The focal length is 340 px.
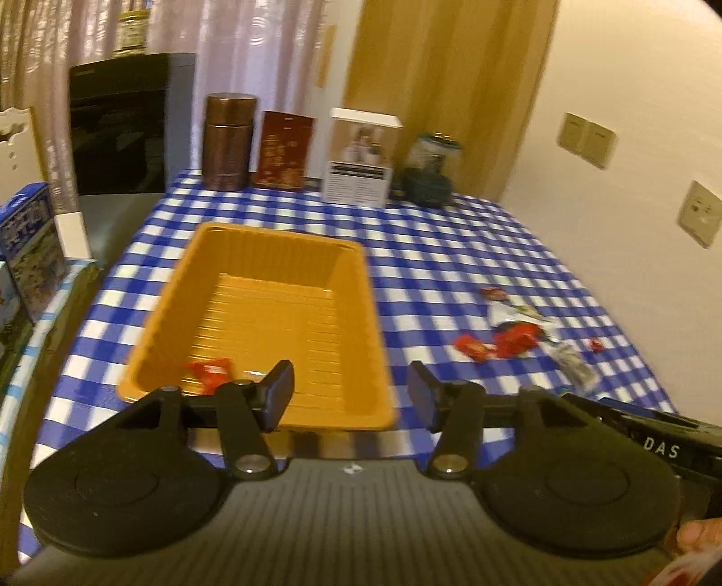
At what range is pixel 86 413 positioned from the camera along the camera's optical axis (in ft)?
0.739

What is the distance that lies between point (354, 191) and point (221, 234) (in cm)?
34.4

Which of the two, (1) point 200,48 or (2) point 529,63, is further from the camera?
(1) point 200,48

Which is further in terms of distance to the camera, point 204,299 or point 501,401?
point 204,299

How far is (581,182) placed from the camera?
61.4cm

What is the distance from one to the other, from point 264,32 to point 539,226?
1.356 meters

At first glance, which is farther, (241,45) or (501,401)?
(241,45)

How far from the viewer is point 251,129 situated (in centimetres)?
60.7

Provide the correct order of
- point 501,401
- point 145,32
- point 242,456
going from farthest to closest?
point 145,32, point 501,401, point 242,456

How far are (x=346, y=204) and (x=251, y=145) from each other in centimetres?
23.7

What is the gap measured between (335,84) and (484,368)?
2.466ft

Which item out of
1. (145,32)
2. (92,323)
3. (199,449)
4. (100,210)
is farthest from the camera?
(100,210)

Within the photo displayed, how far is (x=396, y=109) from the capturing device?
28.02 inches

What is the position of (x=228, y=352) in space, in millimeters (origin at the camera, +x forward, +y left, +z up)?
(337, 130, -72)

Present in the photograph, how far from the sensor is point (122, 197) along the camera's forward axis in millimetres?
759

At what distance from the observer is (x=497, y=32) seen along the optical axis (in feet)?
1.975

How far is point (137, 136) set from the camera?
0.677m

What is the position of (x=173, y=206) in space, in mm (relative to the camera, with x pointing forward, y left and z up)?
(553, 331, 146)

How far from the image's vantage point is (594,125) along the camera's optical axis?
1.793 feet

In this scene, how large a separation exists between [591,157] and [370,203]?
0.527 m

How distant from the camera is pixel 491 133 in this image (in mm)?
784

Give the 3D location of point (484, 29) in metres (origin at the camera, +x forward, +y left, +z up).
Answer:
(0.598, -0.328, 0.623)

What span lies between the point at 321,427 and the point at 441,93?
0.778 meters
